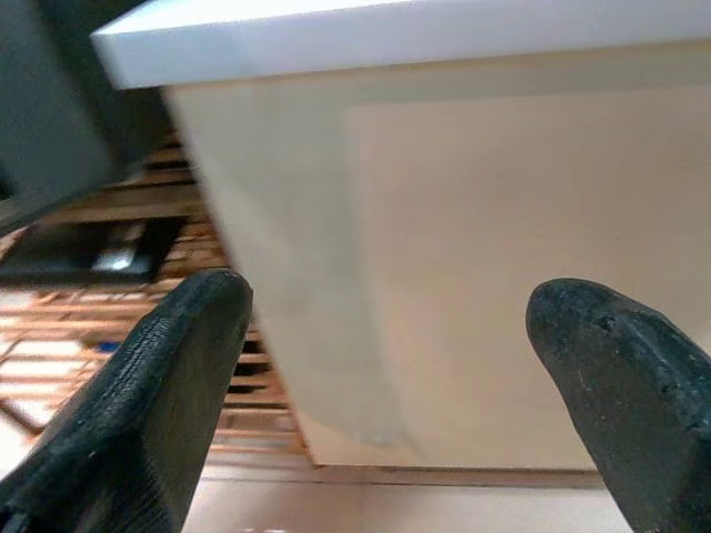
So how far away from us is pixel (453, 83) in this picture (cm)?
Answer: 28.5cm
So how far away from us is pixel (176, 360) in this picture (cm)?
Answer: 6.7cm
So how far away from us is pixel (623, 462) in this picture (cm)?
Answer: 7.4cm
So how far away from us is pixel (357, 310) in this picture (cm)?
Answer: 46.0cm
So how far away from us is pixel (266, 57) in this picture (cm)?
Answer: 27.7cm
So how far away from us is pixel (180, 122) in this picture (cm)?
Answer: 32.4cm
